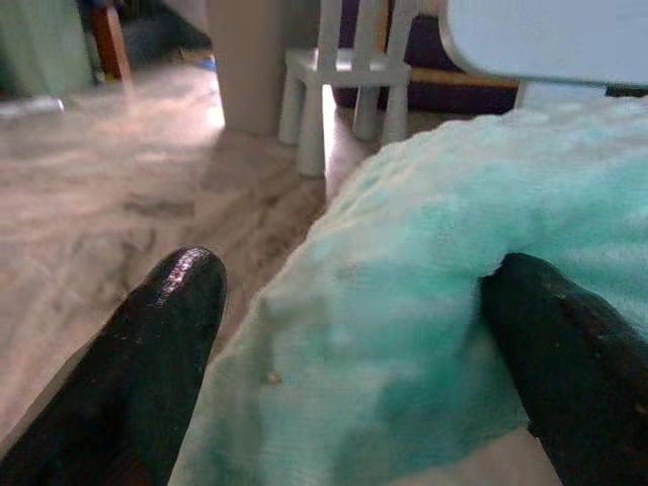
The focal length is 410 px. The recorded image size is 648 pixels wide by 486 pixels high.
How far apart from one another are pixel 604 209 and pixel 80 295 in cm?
87.1

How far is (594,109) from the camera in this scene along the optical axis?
141mm

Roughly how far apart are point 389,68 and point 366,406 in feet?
3.705

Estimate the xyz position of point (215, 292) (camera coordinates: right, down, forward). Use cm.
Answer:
(-2.6, 1.1, 9.6)

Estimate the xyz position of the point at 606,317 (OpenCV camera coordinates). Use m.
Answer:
(0.046, 0.012, 0.067)

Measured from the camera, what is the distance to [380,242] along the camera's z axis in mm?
88

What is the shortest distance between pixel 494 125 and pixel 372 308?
9.7 cm

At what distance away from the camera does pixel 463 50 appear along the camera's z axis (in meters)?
0.254

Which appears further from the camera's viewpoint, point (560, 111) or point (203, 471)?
point (560, 111)

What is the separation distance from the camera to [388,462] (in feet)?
0.270

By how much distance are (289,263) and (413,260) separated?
37mm

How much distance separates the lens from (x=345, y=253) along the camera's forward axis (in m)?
0.091

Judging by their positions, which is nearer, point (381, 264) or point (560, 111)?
point (381, 264)

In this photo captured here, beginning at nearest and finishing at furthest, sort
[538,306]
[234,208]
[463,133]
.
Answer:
[538,306]
[463,133]
[234,208]

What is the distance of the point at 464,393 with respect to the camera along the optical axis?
8.9 centimetres

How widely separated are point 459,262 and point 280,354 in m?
0.043

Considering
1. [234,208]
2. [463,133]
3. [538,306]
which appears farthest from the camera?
[234,208]

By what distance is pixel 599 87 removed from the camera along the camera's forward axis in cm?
25.5

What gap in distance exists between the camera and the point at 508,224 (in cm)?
8.7

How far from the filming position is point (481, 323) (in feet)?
0.303

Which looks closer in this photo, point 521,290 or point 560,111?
point 521,290

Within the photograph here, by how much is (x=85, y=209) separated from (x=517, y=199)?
3.661ft

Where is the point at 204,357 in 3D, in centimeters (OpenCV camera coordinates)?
(-2.6, 2.5, 8.9)
